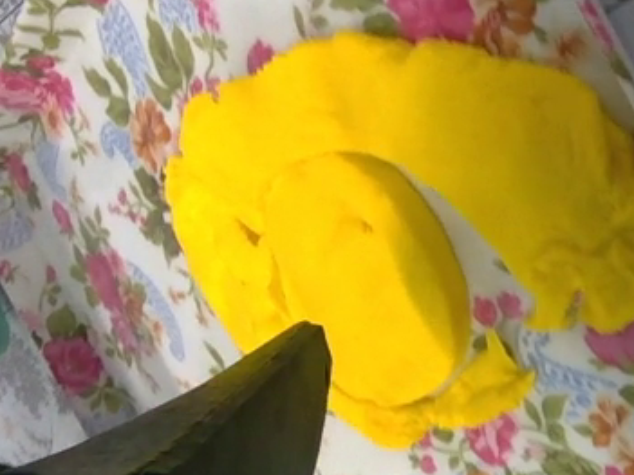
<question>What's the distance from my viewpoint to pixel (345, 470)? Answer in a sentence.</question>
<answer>The camera sees pixel (345, 470) at a depth of 9.4 in.</answer>
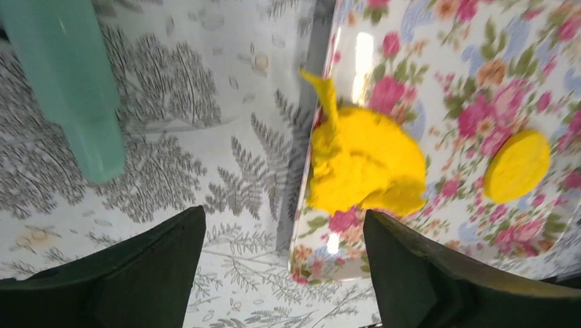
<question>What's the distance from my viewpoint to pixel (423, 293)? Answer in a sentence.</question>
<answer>The camera sees pixel (423, 293) at a depth of 3.3 in.</answer>
